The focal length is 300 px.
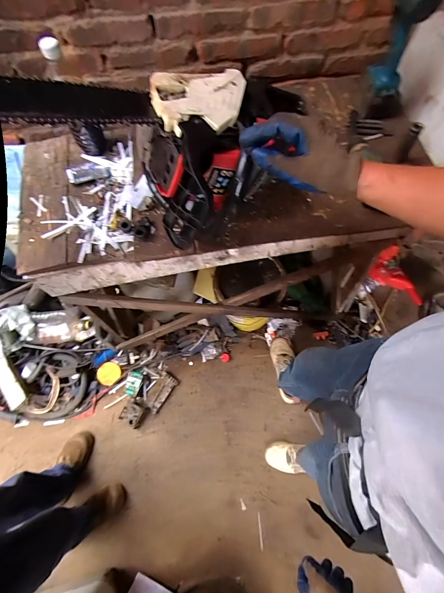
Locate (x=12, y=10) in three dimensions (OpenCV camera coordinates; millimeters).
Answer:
(-515, -704, 728)

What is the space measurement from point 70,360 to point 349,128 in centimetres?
132.8

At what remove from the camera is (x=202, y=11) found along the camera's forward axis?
77.7 centimetres

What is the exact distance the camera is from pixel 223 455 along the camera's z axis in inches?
47.53

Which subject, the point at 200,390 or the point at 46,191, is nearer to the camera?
the point at 46,191

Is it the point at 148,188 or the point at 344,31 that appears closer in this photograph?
the point at 148,188

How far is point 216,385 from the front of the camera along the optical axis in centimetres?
129.8

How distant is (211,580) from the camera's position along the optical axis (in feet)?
3.402

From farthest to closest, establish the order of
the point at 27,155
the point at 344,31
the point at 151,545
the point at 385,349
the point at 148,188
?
the point at 151,545 > the point at 344,31 > the point at 27,155 > the point at 148,188 > the point at 385,349

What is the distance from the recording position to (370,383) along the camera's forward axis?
38.0 cm

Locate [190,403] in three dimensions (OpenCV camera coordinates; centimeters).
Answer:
(-13.4, 45.8, 127.3)

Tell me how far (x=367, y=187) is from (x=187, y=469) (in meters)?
1.216

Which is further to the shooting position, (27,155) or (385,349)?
(27,155)

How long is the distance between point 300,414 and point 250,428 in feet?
0.709

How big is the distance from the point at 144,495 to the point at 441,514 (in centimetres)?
118.5

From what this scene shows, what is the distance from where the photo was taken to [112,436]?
1.246m

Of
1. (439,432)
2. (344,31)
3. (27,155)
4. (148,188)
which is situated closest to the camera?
(439,432)

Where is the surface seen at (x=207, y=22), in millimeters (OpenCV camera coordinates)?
(-39, -746, 806)

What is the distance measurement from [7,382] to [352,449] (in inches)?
54.72

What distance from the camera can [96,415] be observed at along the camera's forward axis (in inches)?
50.26

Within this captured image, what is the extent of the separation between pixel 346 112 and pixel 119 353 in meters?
1.209

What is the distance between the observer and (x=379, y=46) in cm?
90.8

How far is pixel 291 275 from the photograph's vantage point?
0.868m
